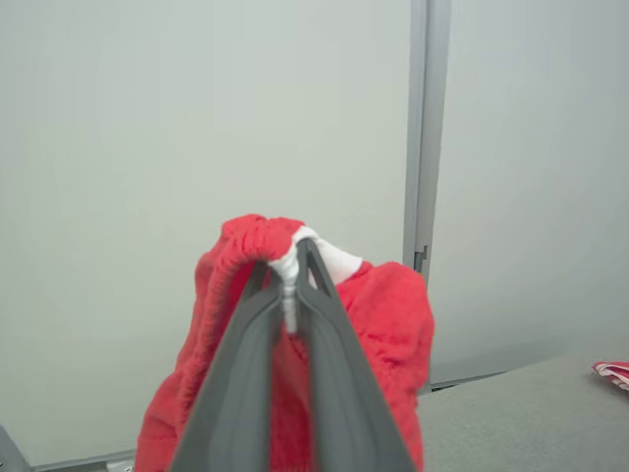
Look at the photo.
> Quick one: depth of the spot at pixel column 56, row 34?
Approximately 43.9 centimetres.
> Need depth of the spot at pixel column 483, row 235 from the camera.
Approximately 74.2 centimetres.
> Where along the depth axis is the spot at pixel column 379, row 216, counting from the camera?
Approximately 67.0 centimetres.
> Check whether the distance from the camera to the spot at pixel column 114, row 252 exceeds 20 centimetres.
Yes.
